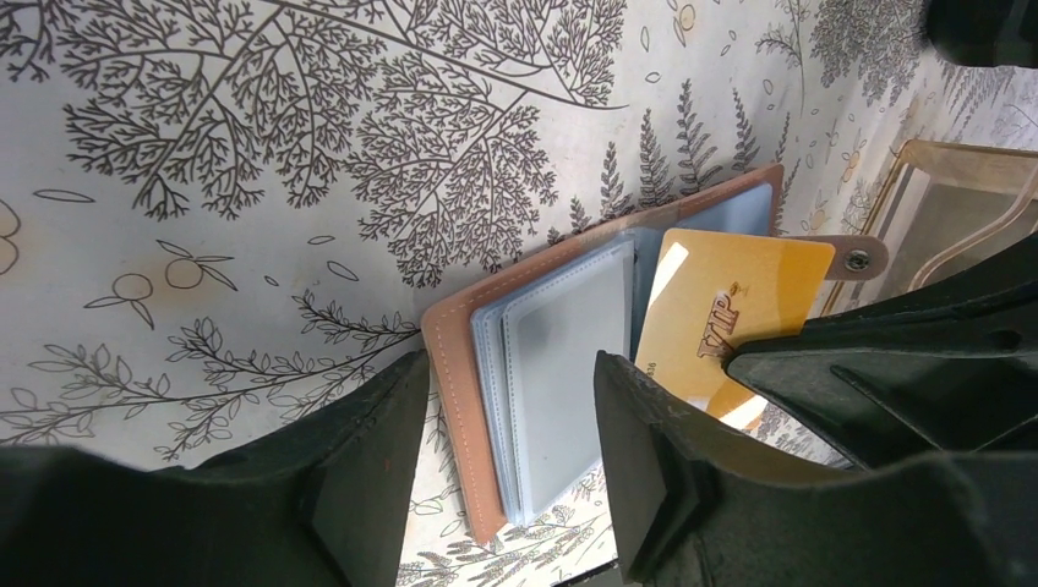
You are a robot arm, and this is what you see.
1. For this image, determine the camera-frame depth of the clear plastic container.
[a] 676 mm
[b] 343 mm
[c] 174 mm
b
